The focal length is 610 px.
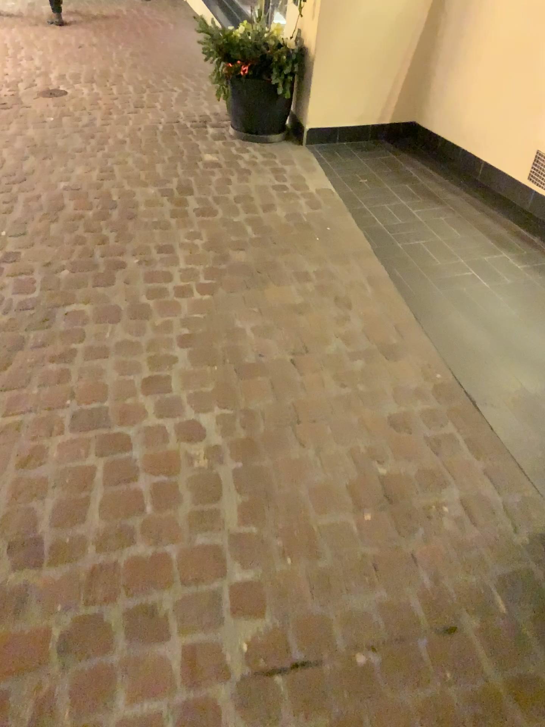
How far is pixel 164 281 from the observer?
2334mm

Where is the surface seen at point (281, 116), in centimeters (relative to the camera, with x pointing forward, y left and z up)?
(365, -6, 144)

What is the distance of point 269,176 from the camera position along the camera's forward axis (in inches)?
128

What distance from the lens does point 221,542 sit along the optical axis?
4.68 ft

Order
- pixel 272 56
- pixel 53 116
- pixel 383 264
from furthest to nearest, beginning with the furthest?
pixel 53 116 > pixel 272 56 > pixel 383 264

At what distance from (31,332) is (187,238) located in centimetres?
86

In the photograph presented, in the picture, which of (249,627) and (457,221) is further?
(457,221)

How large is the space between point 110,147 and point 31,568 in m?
2.70

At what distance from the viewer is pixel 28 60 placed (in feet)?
16.1

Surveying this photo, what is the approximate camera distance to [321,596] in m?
1.33

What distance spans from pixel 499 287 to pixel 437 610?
147cm

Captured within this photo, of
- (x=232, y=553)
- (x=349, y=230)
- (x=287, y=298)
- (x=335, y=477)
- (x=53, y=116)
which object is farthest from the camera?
(x=53, y=116)

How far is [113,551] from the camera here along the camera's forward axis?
1.39 m

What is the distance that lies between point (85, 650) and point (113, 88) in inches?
164

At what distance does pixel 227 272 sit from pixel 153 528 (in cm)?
123

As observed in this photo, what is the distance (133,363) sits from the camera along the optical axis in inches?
76.0

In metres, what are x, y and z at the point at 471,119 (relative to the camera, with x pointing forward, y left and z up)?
(3.22, -1.06, 1.26)

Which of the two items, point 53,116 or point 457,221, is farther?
point 53,116

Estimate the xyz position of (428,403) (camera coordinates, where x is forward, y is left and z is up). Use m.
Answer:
(1.86, -0.48, -0.15)

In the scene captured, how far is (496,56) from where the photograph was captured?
2.98 m

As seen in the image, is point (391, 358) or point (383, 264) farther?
point (383, 264)

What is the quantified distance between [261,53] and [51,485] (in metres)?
2.85

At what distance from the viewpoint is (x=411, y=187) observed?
10.5 ft
